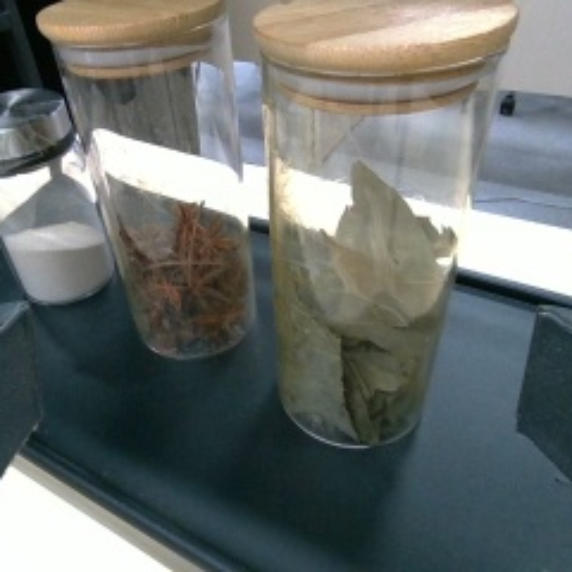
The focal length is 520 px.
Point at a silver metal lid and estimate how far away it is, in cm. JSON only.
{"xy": [13, 125], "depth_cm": 23.8}
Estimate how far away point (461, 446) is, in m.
0.211
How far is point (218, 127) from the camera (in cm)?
19.7
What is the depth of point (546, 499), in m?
0.191
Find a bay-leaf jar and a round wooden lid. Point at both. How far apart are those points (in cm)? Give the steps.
Bay-leaf jar: at (377, 67), depth ≈ 11.7 cm
Round wooden lid: at (325, 36), depth ≈ 12.3 cm
Offset in the image plane ≈ 1.5 cm
Depth offset = 12.3 − 11.7 = 0.6 cm
Total distance = √(offset in the image plane² + depth offset²) = √(1.5² + 0.6²) = 1.6 cm
